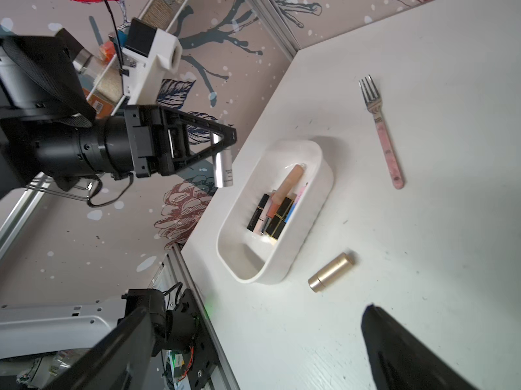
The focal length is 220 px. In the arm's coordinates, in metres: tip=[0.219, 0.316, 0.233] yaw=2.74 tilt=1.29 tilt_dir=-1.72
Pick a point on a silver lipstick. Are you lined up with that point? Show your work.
Silver lipstick: at (224, 169)
Going straight down, the gripper lands at: (405, 368)
Offset right in the image ≈ -0.090 m
Offset up in the image ≈ 0.183 m
Image right, in the arm's axes = (cos(yaw), sin(yaw)) = (cos(2.74), sin(2.74)) = (-0.920, 0.391)
Image up, in the arm's axes = (-sin(yaw), cos(yaw)) = (-0.391, -0.920)
Move = offset right × image right + offset up × image up = -0.090 × (-0.920, 0.391) + 0.183 × (-0.391, -0.920) = (0.011, -0.204) m
New position = tip + move = (0.219, 0.316) + (0.011, -0.204) = (0.230, 0.112) m
Length of the move = √(0.011² + (-0.204)²) = 0.204 m
Lined up (within 0.02 m)? 0.204 ≥ 0.02, so no
